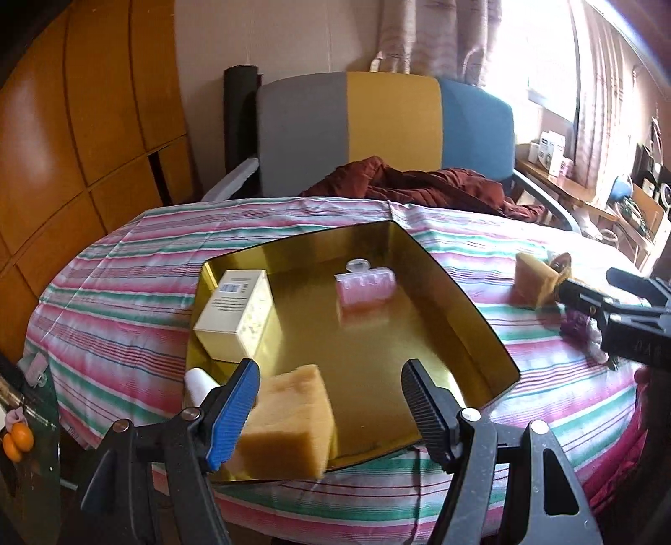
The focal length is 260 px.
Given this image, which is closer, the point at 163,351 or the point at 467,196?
the point at 163,351

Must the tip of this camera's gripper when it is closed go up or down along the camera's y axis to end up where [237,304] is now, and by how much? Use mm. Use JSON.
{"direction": "up", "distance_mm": 24}

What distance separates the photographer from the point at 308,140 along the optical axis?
0.905 meters

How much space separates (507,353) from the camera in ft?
0.606

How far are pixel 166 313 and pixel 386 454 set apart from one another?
0.339 metres

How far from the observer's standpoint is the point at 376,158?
0.639m

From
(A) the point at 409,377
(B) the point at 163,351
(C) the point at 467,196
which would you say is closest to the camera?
(A) the point at 409,377

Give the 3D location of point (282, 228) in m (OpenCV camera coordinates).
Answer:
(-0.088, -0.121, 0.464)

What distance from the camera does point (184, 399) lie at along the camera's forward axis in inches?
6.90

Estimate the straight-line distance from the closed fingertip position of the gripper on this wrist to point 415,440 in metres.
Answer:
0.088

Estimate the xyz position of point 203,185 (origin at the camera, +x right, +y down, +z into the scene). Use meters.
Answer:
(-0.757, -0.645, 1.324)

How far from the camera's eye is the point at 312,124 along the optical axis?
2.856 ft

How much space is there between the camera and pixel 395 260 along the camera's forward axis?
0.365 metres

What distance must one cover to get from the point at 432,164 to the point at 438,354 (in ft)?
3.027

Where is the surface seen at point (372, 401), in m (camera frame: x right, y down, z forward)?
(0.040, 0.102, 0.226)

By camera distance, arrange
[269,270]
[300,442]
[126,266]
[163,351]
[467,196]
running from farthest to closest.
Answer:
[467,196] > [126,266] > [269,270] > [163,351] > [300,442]

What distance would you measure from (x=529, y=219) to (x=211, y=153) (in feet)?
4.961

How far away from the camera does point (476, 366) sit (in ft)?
0.765

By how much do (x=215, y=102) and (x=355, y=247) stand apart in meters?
1.299

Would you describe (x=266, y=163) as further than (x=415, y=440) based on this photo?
Yes

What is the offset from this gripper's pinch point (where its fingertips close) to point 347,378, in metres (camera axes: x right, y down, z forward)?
(0.017, 0.049, 0.115)

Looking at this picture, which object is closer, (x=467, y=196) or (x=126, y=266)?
(x=126, y=266)

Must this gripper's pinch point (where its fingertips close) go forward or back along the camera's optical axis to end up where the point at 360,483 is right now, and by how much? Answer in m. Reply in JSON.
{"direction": "forward", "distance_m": 0.038}

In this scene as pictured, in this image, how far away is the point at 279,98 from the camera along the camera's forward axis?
0.830 metres

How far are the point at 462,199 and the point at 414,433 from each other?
0.585 meters

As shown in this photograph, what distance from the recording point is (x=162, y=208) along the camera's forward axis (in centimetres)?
61.5

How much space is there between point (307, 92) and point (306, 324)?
3.247ft
